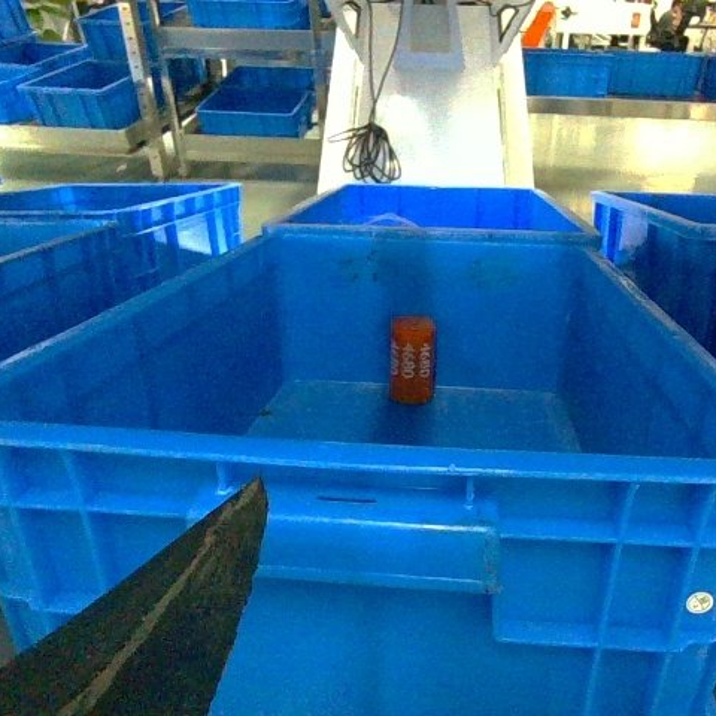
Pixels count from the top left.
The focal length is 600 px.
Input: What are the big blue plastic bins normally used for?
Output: Storing and carrying items
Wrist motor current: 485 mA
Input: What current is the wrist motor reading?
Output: The wrist motor current reads 485 mA.
Input: Check the length of the object at pixel <412, 360>.
Output: Around 8.5 cm
Input: Need depth of the object at pixel <412, 360> from the camera.
Output: Around 57.4 cm
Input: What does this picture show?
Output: An orange cylinder marked 4680 stands inside a large blue plastic bin, with more blue bins and metal shelving around it.
